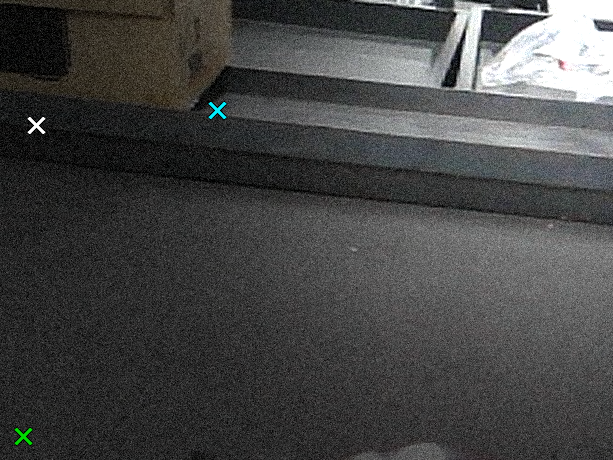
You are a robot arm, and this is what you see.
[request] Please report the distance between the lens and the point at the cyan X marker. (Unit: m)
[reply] 1.151 m
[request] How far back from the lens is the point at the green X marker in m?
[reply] 0.648 m
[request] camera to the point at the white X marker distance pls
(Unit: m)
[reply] 1.003 m
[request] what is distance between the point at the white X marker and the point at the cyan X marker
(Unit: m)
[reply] 0.227 m
